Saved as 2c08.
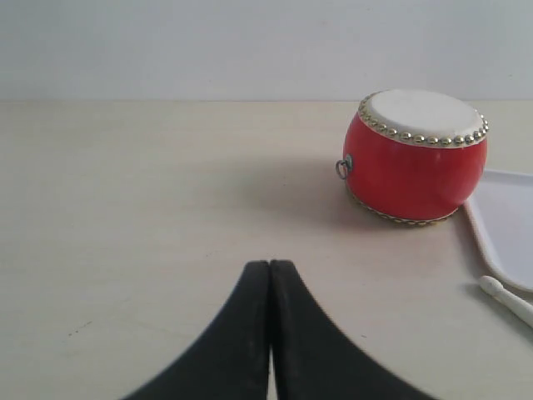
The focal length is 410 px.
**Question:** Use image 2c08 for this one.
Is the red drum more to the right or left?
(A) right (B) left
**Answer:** A

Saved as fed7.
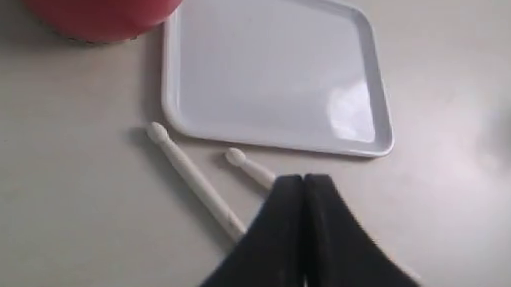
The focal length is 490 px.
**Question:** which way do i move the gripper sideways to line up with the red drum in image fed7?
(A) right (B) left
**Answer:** B

